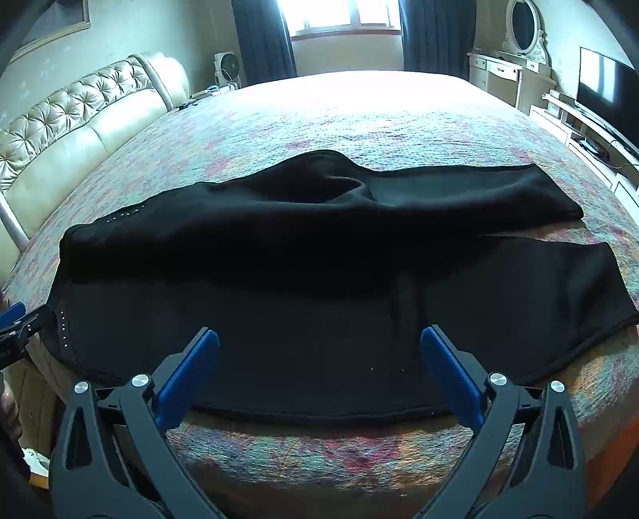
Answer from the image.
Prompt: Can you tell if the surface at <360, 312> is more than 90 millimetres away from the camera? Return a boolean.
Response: true

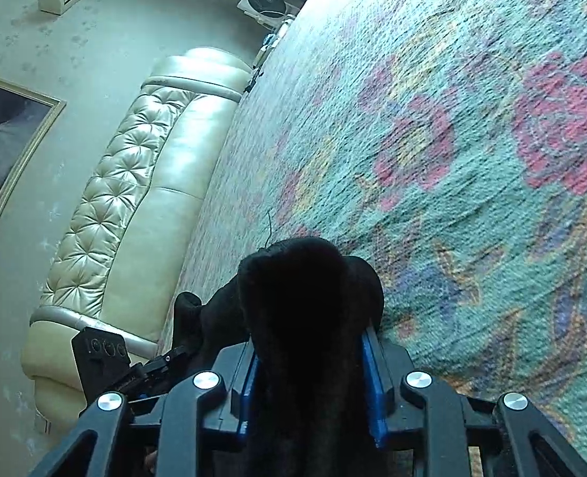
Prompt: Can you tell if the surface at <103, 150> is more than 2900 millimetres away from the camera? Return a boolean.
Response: false

